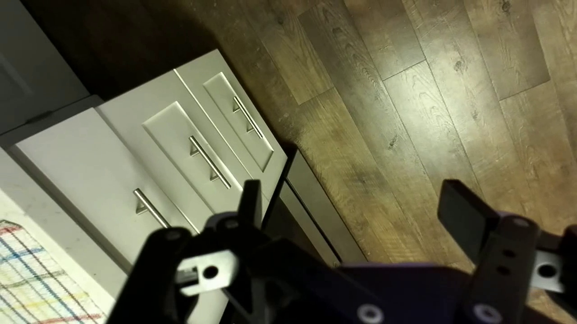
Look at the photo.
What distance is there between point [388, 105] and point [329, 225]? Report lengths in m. 0.520 m
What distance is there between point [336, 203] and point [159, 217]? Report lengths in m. 0.998 m
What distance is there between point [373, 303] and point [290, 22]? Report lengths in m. 1.181 m
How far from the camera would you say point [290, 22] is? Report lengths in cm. 113.6 cm
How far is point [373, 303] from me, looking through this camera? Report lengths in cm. 7.2 cm
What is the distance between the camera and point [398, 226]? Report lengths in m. 1.476 m
